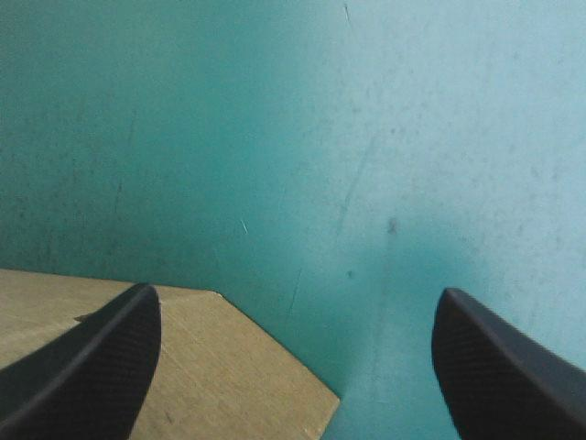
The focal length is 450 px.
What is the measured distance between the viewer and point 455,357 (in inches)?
4.24

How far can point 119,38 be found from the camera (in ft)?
1.095

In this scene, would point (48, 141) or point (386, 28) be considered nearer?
point (386, 28)

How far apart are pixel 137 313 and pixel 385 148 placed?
199 mm

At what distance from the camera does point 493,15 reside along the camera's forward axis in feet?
0.859

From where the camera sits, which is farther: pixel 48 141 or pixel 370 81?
pixel 48 141

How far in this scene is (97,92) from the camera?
335 millimetres

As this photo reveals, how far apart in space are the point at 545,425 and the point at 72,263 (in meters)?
0.324

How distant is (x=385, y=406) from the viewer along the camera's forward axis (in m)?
0.260

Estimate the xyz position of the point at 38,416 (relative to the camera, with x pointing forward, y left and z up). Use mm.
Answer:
(67, 37, -32)

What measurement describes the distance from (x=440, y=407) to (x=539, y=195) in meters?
0.128

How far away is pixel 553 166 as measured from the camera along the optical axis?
0.246 m

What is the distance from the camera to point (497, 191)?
253mm

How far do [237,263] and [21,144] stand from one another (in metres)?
0.199

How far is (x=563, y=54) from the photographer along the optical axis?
25.0 cm

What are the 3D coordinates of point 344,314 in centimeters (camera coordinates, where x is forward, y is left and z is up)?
(27.1, -3.2, -7.0)

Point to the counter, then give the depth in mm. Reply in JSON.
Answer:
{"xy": [366, 137], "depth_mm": 276}

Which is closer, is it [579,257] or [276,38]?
[579,257]
